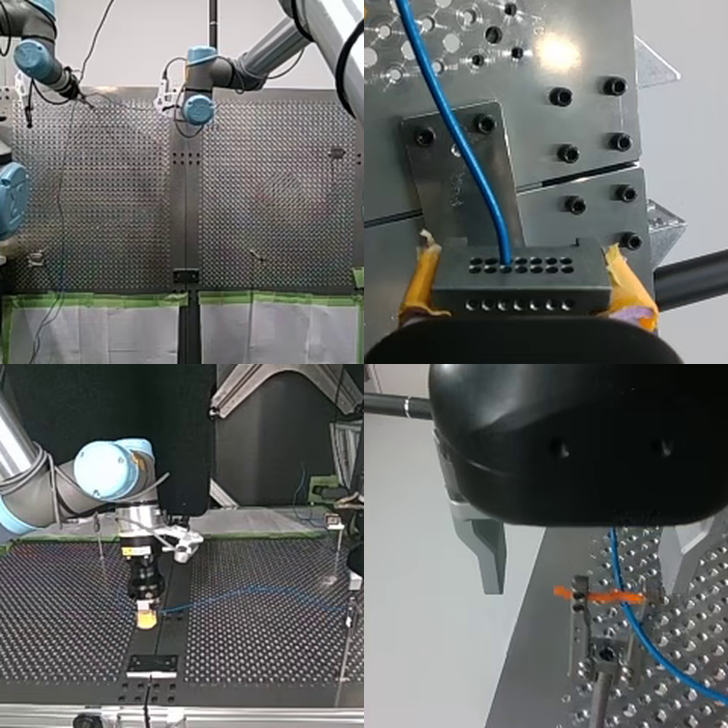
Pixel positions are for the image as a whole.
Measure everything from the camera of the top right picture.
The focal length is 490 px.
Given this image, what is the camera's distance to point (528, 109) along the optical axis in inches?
9.86

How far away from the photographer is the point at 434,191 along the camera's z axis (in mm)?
243

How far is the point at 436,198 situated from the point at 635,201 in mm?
112

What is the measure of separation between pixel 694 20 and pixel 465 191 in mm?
175

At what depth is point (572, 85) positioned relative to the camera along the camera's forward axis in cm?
25.4

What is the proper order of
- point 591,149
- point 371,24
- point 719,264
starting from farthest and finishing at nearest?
point 719,264 → point 591,149 → point 371,24

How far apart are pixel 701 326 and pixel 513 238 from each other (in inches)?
6.91

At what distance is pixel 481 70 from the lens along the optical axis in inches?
9.40

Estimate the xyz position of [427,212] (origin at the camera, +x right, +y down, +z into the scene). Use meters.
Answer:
(-0.060, 0.016, 0.246)

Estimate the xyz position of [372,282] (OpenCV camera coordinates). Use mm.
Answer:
(-91, 53, 251)

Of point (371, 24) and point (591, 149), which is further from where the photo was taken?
point (591, 149)

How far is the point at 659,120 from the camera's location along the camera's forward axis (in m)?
0.315

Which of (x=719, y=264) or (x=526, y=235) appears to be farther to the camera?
(x=719, y=264)

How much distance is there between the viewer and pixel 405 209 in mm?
246

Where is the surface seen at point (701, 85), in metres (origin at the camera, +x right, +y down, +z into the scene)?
(0.097, -0.061, 0.317)

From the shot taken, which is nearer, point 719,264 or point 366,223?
point 366,223

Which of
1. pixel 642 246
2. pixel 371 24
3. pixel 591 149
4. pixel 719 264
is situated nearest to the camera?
pixel 371 24

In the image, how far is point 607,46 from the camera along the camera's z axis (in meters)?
0.253

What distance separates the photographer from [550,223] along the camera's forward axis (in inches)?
10.64

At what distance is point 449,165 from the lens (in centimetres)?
24.1

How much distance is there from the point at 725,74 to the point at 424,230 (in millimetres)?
212

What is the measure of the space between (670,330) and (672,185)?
10.5 centimetres

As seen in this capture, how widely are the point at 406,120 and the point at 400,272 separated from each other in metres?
0.082
